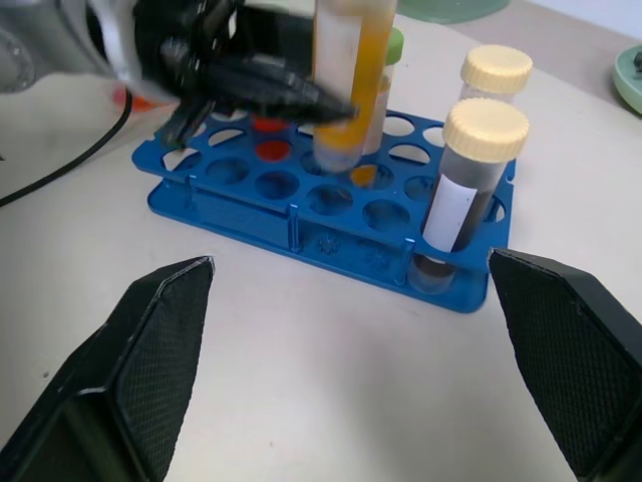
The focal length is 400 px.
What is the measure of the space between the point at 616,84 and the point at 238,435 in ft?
1.617

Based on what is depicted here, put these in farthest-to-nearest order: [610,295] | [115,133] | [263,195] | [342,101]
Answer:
[115,133] → [263,195] → [342,101] → [610,295]

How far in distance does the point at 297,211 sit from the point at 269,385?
0.317 feet

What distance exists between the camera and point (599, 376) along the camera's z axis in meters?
0.063

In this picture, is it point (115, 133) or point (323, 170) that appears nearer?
point (323, 170)

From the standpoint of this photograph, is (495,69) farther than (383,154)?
No

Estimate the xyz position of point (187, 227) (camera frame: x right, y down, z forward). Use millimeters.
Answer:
(-93, -10, 285)

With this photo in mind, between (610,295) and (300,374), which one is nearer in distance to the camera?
(610,295)

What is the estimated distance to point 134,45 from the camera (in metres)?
0.173

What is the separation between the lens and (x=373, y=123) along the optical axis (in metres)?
0.255

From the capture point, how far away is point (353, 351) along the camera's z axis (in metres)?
0.223

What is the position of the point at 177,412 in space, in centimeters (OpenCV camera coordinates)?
(-2.6, 3.2, 7.4)

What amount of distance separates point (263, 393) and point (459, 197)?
0.459 feet

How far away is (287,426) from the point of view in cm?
19.6

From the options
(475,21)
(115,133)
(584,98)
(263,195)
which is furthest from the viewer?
(475,21)

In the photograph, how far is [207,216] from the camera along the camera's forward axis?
10.59 inches

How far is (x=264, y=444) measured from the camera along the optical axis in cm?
19.0

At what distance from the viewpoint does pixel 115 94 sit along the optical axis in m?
0.395

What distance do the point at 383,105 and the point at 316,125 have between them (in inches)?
3.13

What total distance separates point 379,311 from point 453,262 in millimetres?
55

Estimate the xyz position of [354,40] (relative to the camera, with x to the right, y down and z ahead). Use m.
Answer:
(0.018, -0.092, 0.181)

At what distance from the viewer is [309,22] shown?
0.215 metres

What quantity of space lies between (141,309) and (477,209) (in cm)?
17.2
